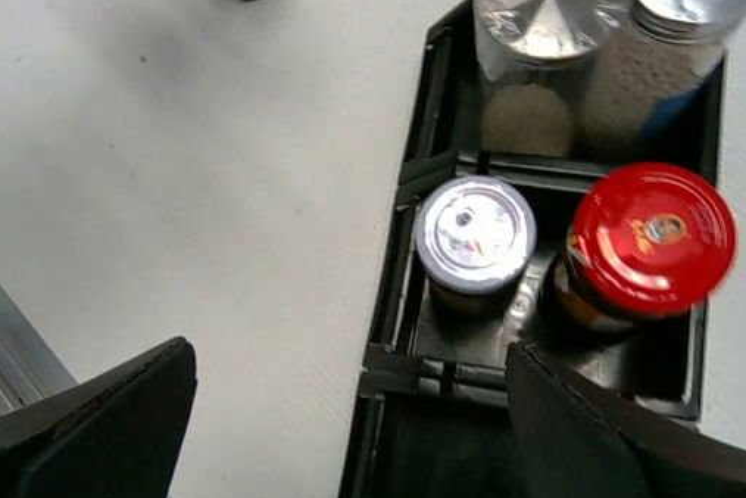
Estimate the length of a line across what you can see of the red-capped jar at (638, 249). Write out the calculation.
Actual span ≈ 6.2 cm
Edge pixels: (578, 209), (706, 295)
Span in pixels = √((706 − 578)² + (295 − 209)²) = 154 px
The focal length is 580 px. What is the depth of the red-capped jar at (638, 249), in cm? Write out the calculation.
Distance from the camera = focal length × actual span ÷ span in pixels = 580 × 6.2 ÷ 154 = 23.4 cm
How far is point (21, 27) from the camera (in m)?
0.507
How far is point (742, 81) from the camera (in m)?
0.390
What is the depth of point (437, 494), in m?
0.360
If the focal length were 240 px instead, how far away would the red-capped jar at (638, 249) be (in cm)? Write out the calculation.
Distance from the camera = focal length × actual span ÷ span in pixels = 240 × 6.2 ÷ 154 = 9.7 cm
